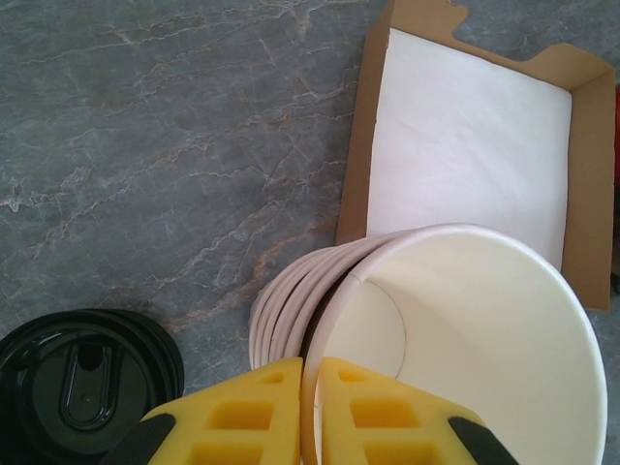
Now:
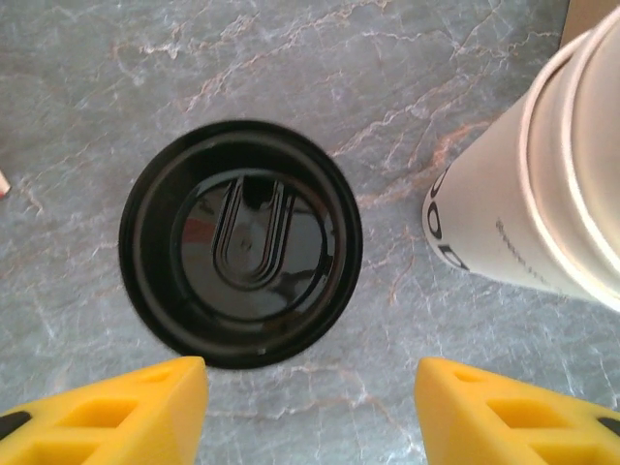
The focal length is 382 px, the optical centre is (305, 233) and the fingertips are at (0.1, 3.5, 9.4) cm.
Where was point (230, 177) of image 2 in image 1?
[65, 344]
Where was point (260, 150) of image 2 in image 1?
[84, 330]
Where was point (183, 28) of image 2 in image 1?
[22, 183]
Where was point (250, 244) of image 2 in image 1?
[88, 396]
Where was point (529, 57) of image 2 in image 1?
[324, 182]
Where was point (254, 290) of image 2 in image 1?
[95, 431]
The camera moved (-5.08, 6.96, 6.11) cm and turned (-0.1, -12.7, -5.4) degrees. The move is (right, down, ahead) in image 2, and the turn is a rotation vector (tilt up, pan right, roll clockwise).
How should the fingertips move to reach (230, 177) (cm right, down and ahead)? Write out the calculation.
Same point in image 1: (65, 344)
Lens distortion: small
Corrected for the turn = (65, 344) rotated by (0.1, 12.7, 5.4) degrees = (162, 315)
Shift in y = 315 - 177 = 138 px
Pixels from centre = 315 - 233 = 82 px
Depth = (focal length * move down - pixels from centre * move ahead) / shift = (382 * 6.96 - 82 * 6.11) / 138 = (2658.72 - 501.02) / 138 = 2157.7 / 138 = 15.6 cm
Right of the camera = (x - centre x) * depth / focal length = (230 - 305) * 15.6 / 382 = -3.1 cm
Down from the camera = (y - centre y) * depth / focal length = (177 - 233) * 15.6 / 382 = -2.3 cm
From the fingertips = (right, down, depth) - fingertips = (-3.1, -2.3, 15.6) - (0.1, 3.5, 9.4) = (-3.2, -5.8, 6.2) cm
If I closed now, would that point be between the fingertips? no
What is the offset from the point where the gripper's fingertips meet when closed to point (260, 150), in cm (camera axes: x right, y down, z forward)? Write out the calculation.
Same point in image 1: (84, 330)
Lens distortion: small
Corrected for the turn = (84, 330) rotated by (0.1, 12.7, 5.4) degrees = (179, 305)
Shift in y = 305 - 150 = 155 px
Pixels from centre = 305 - 233 = 72 px
Depth = (focal length * move down - pixels from centre * move ahead) / shift = (382 * 6.96 - 72 * 6.11) / 155 = (2658.72 - 439.92) / 155 = 2218.8 / 155 = 14.3 cm
Right of the camera = (x - centre x) * depth / focal length = (260 - 305) * 14.3 / 382 = -1.7 cm
Down from the camera = (y - centre y) * depth / focal length = (150 - 233) * 14.3 / 382 = -3.1 cm
From the fingertips = (right, down, depth) - fingertips = (-1.7, -3.1, 14.3) - (0.1, 3.5, 9.4) = (-1.8, -6.6, 4.9) cm
If I closed now, would that point be between the fingertips? no
